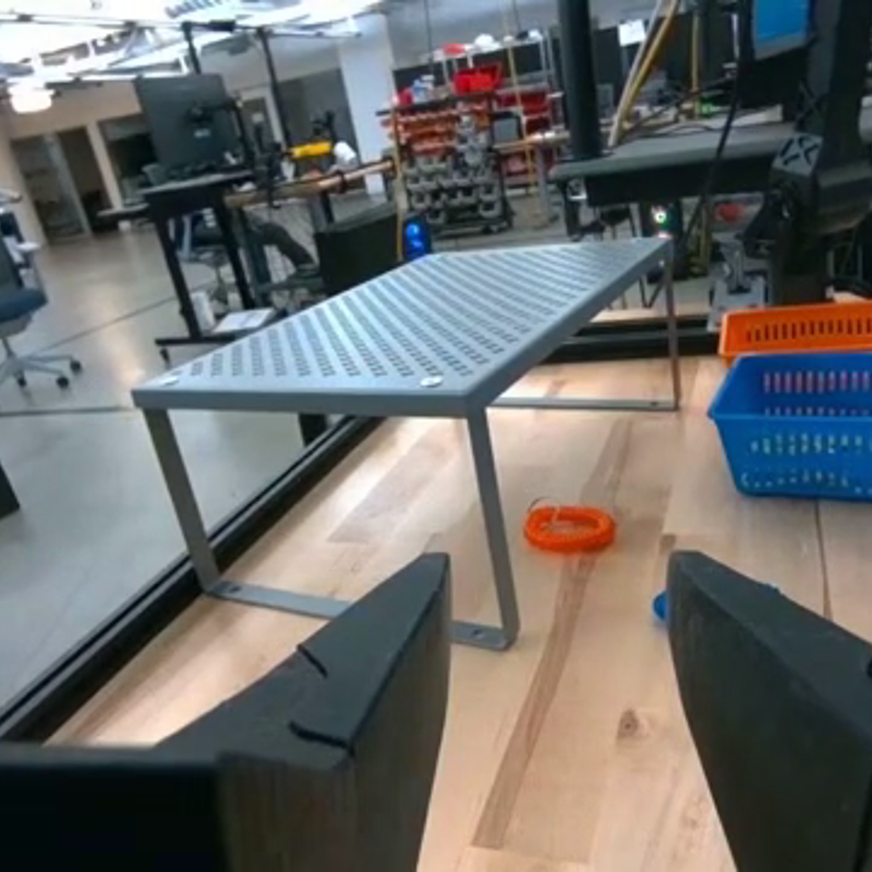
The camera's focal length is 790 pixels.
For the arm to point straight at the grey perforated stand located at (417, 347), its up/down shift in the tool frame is 3.7 cm down.
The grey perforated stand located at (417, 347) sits 31.1 cm from the gripper's fingertips.
